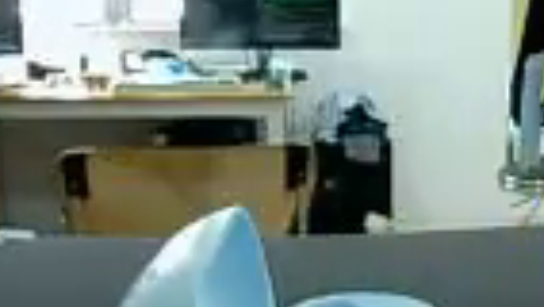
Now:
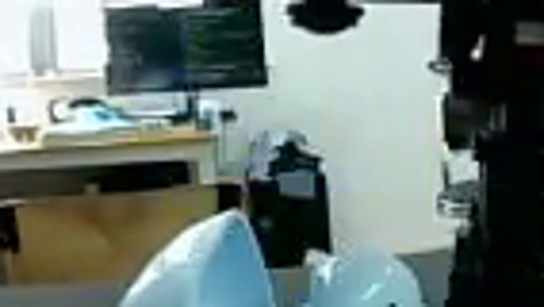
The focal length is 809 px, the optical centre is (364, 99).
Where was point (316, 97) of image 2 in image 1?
[387, 62]
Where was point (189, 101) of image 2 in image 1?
[262, 59]
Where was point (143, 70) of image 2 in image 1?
[218, 26]
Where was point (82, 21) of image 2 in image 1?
out of view
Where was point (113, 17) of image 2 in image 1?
out of view
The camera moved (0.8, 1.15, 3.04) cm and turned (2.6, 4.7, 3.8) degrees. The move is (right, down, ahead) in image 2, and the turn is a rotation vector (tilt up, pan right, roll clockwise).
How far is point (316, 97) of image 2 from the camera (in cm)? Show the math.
Same point in image 1: (387, 62)
Lens distortion: small
With the camera's turn undone = (387, 62) rotated by (-2.6, -4.7, -3.8) degrees = (319, 99)
Parallax in x = 319 - 316 = 3 px, too small to triangulate
Depth ≈ 287.0 cm
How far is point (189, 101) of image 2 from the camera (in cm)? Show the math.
Same point in image 1: (262, 59)
Lens distortion: small
With the camera's turn undone = (262, 59) rotated by (-2.6, -4.7, -3.8) degrees = (193, 105)
Parallax in x = 193 - 189 = 4 px, too small to triangulate
Depth ≈ 265.8 cm
